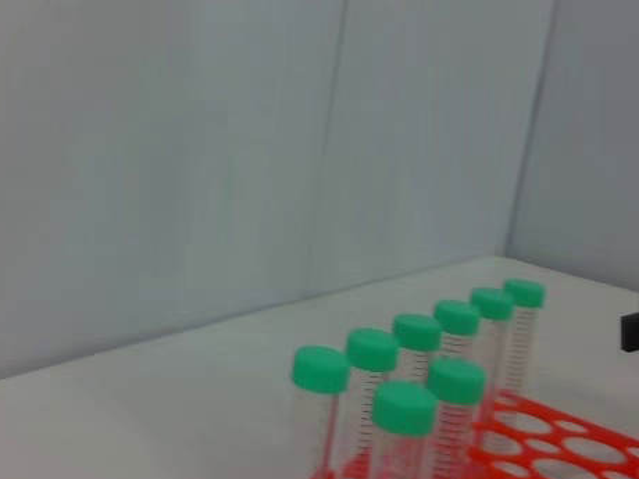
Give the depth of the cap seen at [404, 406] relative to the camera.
11 in or so.
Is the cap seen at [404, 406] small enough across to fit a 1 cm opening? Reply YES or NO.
NO
